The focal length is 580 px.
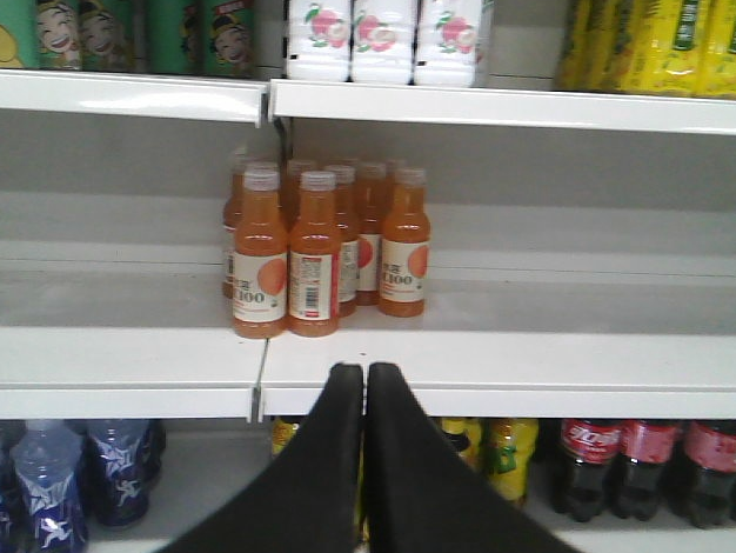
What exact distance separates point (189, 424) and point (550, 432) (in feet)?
1.930

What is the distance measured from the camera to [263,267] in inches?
26.25

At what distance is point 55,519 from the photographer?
0.698m

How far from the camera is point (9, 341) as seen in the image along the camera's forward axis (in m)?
0.659

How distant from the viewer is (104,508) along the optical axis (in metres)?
0.782

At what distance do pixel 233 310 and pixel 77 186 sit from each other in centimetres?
34.3

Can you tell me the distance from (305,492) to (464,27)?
578mm

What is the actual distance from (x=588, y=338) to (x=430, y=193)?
316 mm

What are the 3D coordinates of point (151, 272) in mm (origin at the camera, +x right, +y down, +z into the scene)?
(-331, -6, 889)

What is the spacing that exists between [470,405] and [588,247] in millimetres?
452

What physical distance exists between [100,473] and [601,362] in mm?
640

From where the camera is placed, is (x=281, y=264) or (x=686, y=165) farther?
(x=686, y=165)

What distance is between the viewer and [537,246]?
0.943 meters

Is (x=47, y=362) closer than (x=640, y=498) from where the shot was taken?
Yes

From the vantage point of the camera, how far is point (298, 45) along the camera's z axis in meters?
0.571

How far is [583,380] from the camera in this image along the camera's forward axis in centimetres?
64.7

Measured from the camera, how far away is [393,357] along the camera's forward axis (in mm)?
672

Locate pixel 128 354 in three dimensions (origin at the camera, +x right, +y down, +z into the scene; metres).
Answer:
(-0.264, 0.086, 0.646)

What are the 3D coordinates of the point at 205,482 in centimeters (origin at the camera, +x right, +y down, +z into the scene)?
(-24.6, 31.2, 89.2)

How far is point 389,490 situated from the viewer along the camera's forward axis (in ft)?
0.248

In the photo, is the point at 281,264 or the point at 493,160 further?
the point at 493,160

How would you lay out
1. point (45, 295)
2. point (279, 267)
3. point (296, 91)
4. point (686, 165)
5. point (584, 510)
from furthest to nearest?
point (686, 165) → point (584, 510) → point (45, 295) → point (279, 267) → point (296, 91)

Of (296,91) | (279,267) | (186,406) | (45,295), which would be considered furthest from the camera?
(45,295)
